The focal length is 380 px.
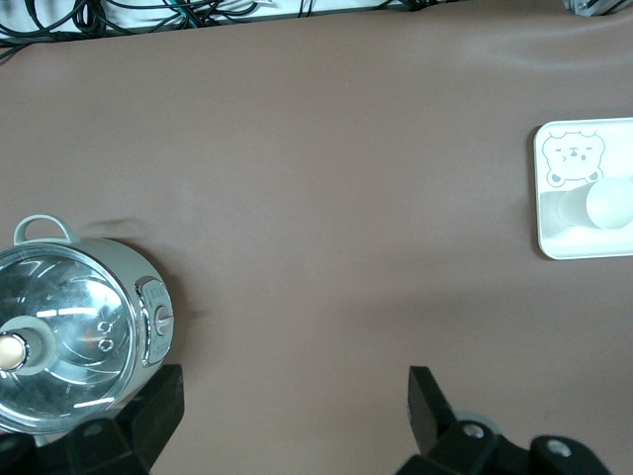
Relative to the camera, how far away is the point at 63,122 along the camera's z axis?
60.5cm

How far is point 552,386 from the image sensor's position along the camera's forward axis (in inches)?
24.52

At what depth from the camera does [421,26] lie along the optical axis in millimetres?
613

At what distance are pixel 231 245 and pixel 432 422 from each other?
527 millimetres

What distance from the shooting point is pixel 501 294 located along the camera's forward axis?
24.40 inches

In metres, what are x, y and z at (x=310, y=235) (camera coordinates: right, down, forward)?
(-0.015, -0.011, 0.614)

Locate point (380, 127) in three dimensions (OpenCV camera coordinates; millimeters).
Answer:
(97, -184, 614)

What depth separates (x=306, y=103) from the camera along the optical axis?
2.005 ft

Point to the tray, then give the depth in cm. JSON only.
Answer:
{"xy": [580, 243], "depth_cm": 61.6}

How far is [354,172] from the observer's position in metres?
0.614

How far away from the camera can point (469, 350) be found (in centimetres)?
62.0

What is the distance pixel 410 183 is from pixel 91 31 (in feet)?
1.842

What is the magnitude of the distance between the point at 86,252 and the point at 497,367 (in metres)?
0.628

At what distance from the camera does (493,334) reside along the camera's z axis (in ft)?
2.035

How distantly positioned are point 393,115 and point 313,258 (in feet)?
0.864
